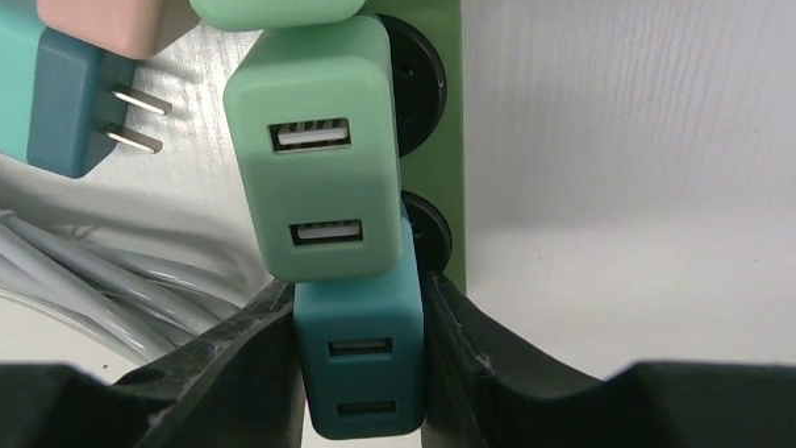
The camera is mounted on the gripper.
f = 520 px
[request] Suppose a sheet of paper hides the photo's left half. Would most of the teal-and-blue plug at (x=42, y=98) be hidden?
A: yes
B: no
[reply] A
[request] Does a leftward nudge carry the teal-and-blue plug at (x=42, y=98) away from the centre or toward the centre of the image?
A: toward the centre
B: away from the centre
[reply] B
